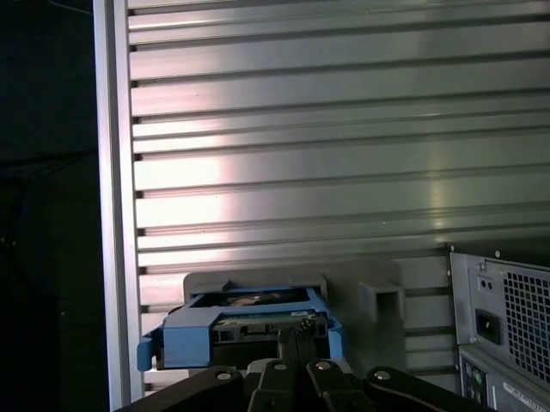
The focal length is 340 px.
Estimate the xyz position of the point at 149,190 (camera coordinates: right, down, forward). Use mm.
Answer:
(-130, -22, 357)

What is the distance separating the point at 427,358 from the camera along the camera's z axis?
0.340 metres

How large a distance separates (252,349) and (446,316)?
23.9cm

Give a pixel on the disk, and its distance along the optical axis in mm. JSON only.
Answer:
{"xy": [244, 330], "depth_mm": 195}

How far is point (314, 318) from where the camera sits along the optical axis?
0.669 feet

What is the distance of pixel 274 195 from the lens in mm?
352

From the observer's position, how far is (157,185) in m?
0.356

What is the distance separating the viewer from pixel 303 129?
354 mm

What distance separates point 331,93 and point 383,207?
0.425 ft

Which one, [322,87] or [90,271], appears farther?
[90,271]

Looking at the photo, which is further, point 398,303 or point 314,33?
point 314,33

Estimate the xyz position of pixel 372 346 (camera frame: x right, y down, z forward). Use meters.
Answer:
(0.098, 0.135, 0.337)

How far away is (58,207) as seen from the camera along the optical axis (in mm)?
1164

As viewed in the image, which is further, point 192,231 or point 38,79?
point 38,79

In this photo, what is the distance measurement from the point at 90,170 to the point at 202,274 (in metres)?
1.012

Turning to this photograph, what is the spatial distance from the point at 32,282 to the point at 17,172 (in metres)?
0.382

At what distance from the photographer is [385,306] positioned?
0.326 m

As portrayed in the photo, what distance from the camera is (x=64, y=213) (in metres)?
1.162
